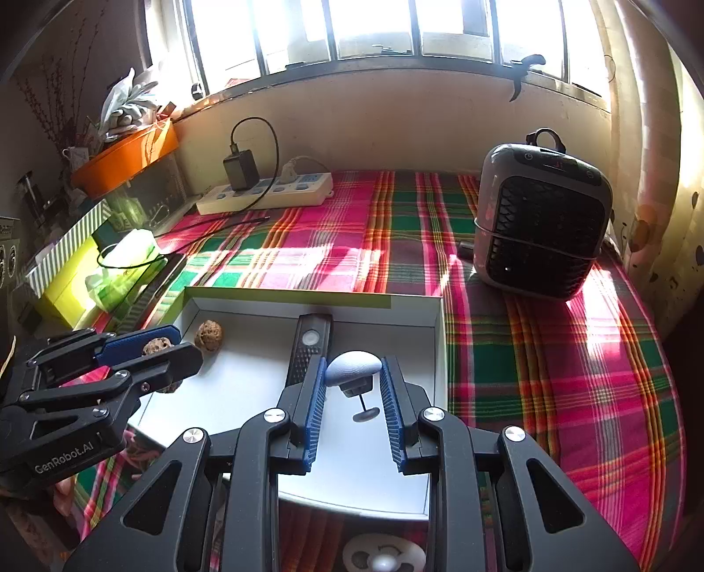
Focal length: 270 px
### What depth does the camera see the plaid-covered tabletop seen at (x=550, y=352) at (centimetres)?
Approximately 17.6 cm.

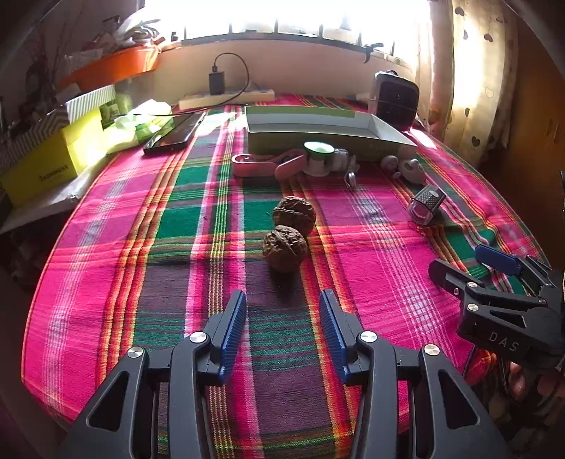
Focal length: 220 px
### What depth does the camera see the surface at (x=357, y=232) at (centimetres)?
Approximately 17.1 cm.

